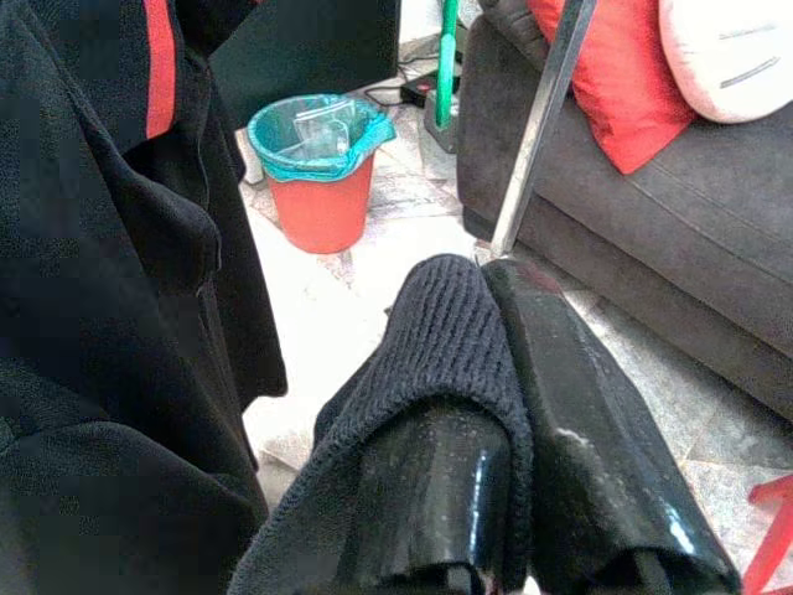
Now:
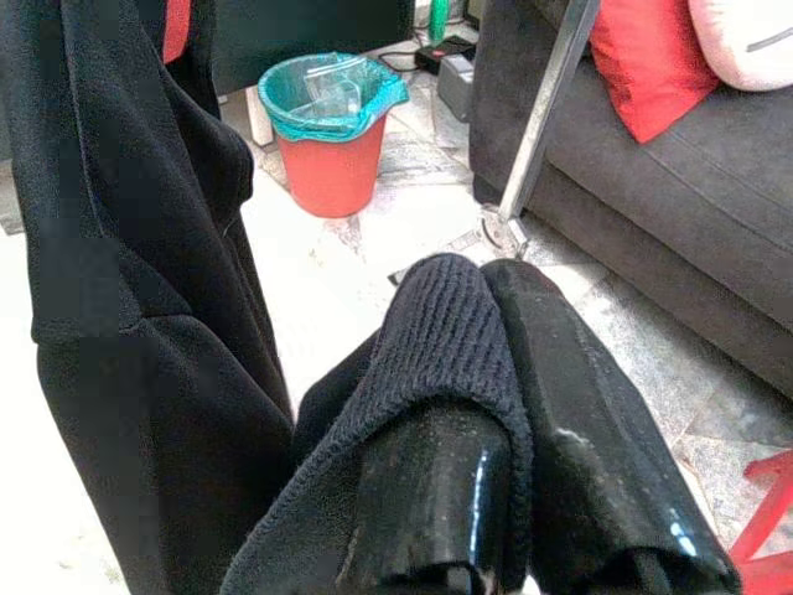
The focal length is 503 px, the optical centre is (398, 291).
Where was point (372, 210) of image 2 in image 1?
[363, 244]
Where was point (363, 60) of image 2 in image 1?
[350, 102]
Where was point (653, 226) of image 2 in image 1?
[642, 253]
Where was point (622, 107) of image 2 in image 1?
[604, 140]
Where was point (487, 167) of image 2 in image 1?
[476, 199]
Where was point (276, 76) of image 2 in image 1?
[265, 118]
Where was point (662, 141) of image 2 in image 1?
[645, 172]
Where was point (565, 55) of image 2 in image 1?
[546, 101]
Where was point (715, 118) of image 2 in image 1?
[695, 149]
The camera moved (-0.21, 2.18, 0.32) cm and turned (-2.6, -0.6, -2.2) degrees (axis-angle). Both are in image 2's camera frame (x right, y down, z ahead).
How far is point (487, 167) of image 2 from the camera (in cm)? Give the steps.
In image 1: (476, 199)
Lens distortion: small
Corrected for the turn = (476, 199) rotated by (2.6, 0.6, 2.2) degrees = (486, 178)
Disparity in y = 178 - 167 = 11 px
Pixels from centre = 178 - 291 = -113 px
Depth = (focal length * move down - pixels from centre * move ahead) / disparity = (503 * 2.18 - (-113) * 0.32) / 11 = (1096.54 - (-36.16)) / 11 = 1132.7 / 11 = 103.0 cm
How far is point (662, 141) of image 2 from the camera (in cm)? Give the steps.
In image 1: (645, 172)
Lens distortion: small
Corrected for the turn = (645, 172) rotated by (2.6, 0.6, 2.2) degrees = (659, 157)
Disparity in y = 157 - 141 = 16 px
Pixels from centre = 157 - 291 = -134 px
Depth = (focal length * move down - pixels from centre * move ahead) / disparity = (503 * 2.18 - (-134) * 0.32) / 16 = (1096.54 - (-42.88)) / 16 = 1139.42 / 16 = 71.2 cm
